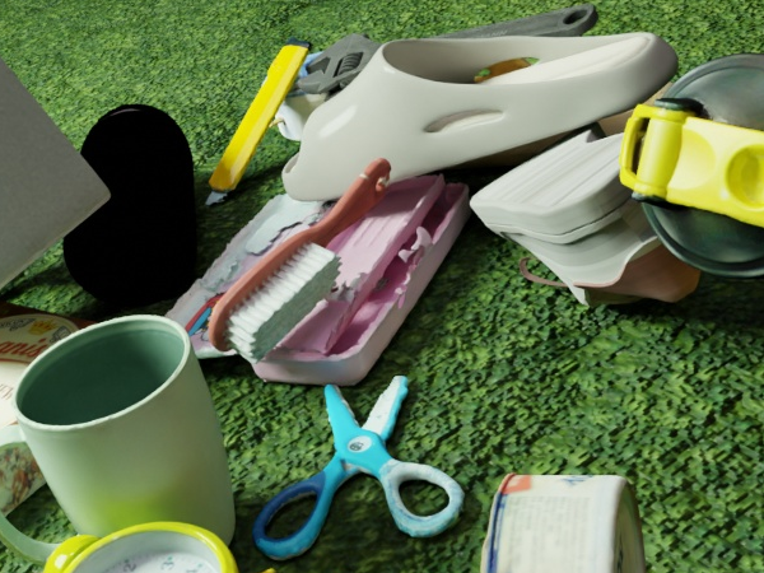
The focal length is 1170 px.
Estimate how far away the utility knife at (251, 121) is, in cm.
91.3
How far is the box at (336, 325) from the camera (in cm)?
72.3
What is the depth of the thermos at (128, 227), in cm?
84.3
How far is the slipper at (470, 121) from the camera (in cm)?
72.9
